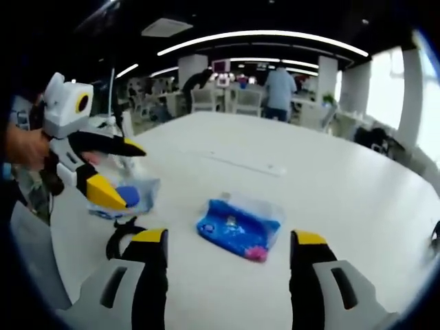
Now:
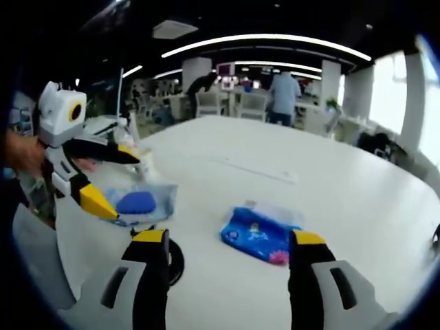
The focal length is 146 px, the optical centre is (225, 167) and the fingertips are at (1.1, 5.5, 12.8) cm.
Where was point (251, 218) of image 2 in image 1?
[227, 211]
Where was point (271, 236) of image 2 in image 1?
[248, 230]
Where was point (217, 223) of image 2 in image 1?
[194, 216]
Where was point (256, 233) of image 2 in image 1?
[232, 226]
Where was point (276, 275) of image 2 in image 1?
[253, 271]
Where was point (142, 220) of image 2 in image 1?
[126, 213]
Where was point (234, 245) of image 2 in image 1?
[208, 238]
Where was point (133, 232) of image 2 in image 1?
[117, 225]
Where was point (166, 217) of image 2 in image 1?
[147, 210]
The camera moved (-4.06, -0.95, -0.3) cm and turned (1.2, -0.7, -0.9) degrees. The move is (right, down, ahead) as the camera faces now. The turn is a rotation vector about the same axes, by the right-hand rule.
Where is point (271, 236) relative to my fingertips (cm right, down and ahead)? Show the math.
In image 1: (248, 230)
Lens distortion: too large to triangulate
Estimated depth ~ 22.7 cm
Right of the camera ~ 8.1 cm
Down from the camera ~ 12.2 cm
From the fingertips = (right, down, depth) - fingertips = (8.1, 12.2, 22.7) - (1.1, 5.5, 12.8) = (7.0, 6.7, 9.9) cm
Would closing now pinch that exact spot? no
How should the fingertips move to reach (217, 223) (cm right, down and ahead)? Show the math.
In image 1: (194, 216)
Lens distortion: small
Without the rotation = (194, 216) rotated by (-1.2, 0.7, 0.9) degrees = (195, 219)
Parallax in x = 195 - 217 = -22 px
Pixels from centre = 195 - 225 = -30 px
Depth = (focal length * move right - pixels from centre * move ahead) / parallax = (146 * (-4.06) - (-30) * (-0.3)) / (-22) = (-592.76 - 9) / (-22) = -601.76 / (-22) = 27.4 cm
Right of the camera ~ -1.7 cm
Down from the camera ~ 11.3 cm
From the fingertips = (right, down, depth) - fingertips = (-1.7, 11.3, 27.4) - (1.1, 5.5, 12.8) = (-2.8, 5.8, 14.6) cm
Would closing now pinch that exact spot? no
